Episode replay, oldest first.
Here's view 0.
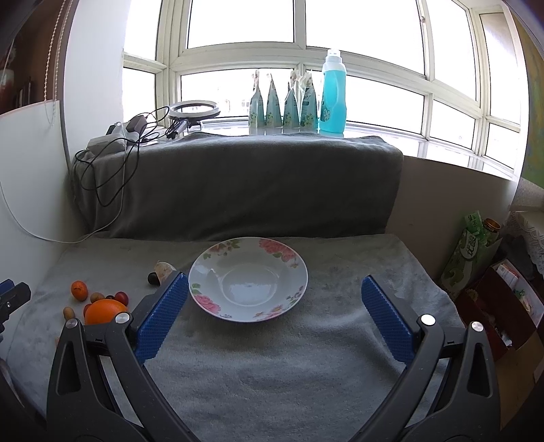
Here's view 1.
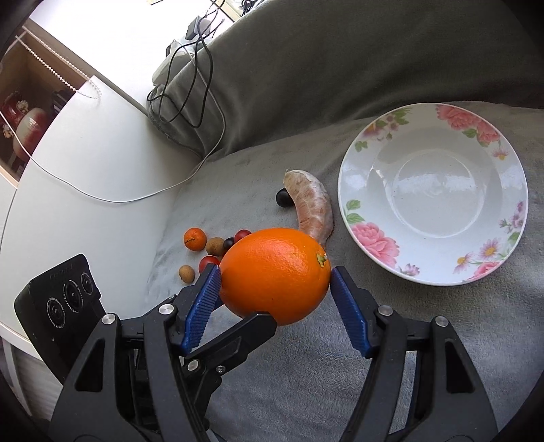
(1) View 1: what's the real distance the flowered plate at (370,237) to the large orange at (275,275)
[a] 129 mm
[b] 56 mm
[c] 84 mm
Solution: c
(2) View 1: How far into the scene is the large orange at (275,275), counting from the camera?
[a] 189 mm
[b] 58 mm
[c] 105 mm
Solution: c
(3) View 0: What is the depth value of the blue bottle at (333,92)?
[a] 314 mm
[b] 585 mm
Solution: b
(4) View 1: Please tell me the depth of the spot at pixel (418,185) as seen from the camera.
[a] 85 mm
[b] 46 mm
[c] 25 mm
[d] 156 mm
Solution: d
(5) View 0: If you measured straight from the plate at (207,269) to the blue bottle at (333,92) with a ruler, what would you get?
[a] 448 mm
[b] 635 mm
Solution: b
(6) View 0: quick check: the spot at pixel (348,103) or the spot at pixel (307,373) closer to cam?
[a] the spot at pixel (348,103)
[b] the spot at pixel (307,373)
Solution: b
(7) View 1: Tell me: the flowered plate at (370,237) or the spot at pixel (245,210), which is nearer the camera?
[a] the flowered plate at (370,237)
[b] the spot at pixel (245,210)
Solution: a
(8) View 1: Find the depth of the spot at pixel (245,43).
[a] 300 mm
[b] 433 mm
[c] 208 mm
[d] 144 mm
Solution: c
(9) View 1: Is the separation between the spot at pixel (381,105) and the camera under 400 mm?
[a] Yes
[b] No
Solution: a
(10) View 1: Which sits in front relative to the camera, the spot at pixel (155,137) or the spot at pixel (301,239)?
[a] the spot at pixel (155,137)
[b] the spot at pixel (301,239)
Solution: b
